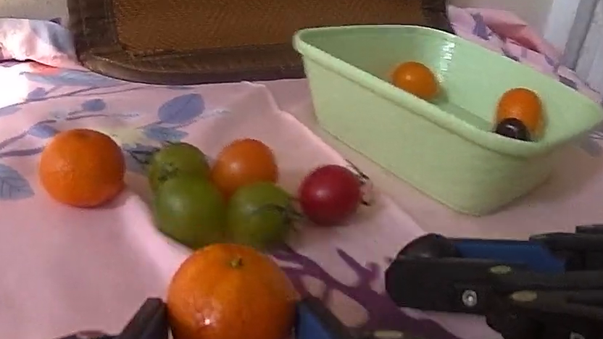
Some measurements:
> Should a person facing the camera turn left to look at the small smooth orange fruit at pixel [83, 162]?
no
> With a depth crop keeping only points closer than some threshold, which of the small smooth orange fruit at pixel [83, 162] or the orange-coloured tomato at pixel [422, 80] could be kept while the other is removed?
the small smooth orange fruit
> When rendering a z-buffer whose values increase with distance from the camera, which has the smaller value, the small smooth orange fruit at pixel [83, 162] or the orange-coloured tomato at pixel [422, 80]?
the small smooth orange fruit
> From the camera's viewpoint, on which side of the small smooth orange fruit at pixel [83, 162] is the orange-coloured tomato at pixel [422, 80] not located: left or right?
left
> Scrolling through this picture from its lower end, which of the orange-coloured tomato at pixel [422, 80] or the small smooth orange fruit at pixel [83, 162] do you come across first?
the small smooth orange fruit
